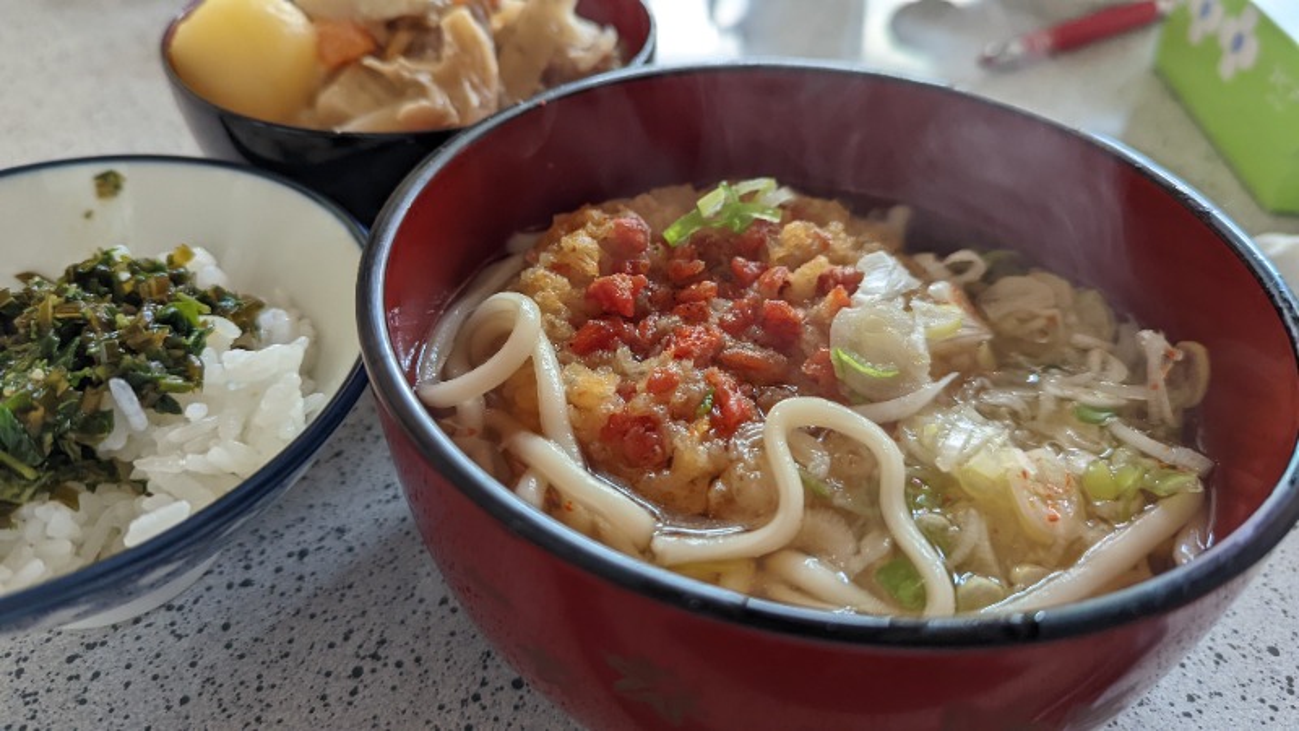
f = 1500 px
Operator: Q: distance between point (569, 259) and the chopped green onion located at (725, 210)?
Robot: 3.1 cm
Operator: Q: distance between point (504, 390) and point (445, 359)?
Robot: 1.4 cm
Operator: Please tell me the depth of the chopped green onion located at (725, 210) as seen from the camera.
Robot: 27.3 cm
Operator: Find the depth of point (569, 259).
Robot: 26.1 cm
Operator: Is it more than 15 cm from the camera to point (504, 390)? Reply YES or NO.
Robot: YES
